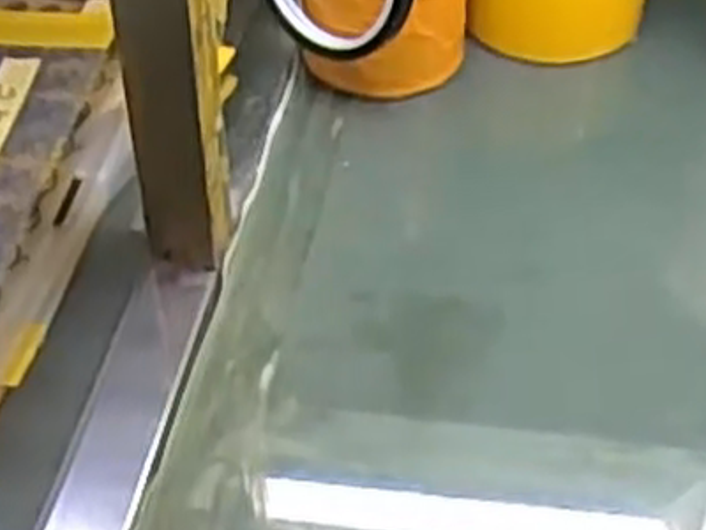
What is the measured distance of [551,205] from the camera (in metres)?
0.602

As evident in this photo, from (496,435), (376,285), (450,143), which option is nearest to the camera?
(496,435)

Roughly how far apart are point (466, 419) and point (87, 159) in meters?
0.214

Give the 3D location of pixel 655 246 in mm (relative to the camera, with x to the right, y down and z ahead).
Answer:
(137, -8, 578)

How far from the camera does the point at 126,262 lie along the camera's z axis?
0.547 meters

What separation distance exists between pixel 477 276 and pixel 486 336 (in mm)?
36

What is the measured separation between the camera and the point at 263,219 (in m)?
0.572

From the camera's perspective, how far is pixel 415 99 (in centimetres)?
64.7

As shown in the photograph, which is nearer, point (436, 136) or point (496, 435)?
point (496, 435)

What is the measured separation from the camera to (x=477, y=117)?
66.0 cm

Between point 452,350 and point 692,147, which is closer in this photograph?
point 452,350

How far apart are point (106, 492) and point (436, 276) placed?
16.8 cm

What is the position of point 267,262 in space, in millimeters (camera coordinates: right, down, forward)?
(-37, -1, 553)

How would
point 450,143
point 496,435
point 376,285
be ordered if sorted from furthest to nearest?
point 450,143 > point 376,285 > point 496,435

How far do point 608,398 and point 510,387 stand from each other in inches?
1.51

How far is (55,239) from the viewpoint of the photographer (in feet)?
1.797

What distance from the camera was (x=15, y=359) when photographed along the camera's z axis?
1.653 ft

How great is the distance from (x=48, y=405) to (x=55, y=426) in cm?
1.0

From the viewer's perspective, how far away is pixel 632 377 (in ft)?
1.683

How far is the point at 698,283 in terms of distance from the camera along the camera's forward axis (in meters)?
0.560

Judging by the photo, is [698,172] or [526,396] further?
[698,172]

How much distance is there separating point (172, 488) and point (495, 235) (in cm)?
19.1

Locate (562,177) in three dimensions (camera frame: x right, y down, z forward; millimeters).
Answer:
(103, -43, 626)
